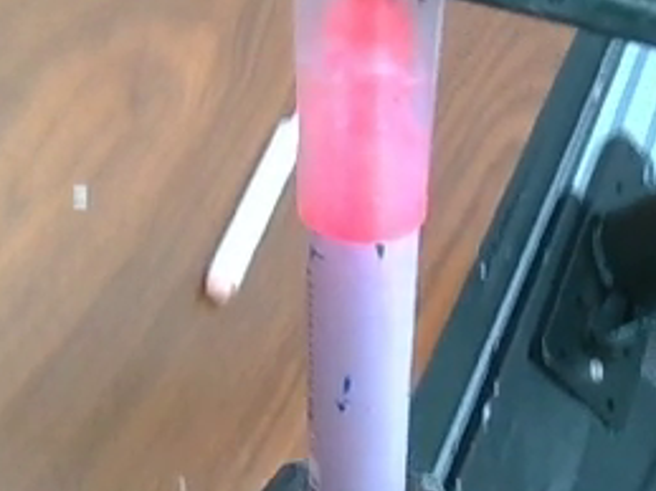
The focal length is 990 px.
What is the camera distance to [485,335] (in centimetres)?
48.0

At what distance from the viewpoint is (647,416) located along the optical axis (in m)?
0.528

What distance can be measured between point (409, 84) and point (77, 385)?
0.923ft

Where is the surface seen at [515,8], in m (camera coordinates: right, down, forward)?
(0.014, -0.018, 0.076)

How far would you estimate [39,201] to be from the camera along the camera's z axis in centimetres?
36.1

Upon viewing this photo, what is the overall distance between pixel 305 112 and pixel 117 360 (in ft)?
0.922

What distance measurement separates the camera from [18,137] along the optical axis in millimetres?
366

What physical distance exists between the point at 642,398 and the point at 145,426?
298 millimetres

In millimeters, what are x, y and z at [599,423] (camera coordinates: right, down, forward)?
(141, 93, 498)

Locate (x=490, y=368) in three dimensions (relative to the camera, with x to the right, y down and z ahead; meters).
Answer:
(0.079, 0.060, 0.473)

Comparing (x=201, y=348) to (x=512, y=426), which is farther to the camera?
(x=512, y=426)

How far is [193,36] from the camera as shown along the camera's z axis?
437 millimetres

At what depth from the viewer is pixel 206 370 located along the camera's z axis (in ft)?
1.231

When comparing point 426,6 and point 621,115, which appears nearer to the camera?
point 426,6

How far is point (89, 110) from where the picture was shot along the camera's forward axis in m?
0.389

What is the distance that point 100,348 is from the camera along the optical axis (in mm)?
352

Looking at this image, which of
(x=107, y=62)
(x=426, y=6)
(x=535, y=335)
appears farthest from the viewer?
(x=535, y=335)

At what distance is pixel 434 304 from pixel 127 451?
0.176 metres

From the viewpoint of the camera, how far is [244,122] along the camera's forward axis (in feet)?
1.429

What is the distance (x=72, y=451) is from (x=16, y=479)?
0.069 feet

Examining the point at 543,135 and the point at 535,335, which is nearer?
the point at 535,335

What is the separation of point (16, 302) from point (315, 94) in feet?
0.908

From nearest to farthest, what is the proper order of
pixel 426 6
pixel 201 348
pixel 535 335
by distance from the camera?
pixel 426 6 → pixel 201 348 → pixel 535 335
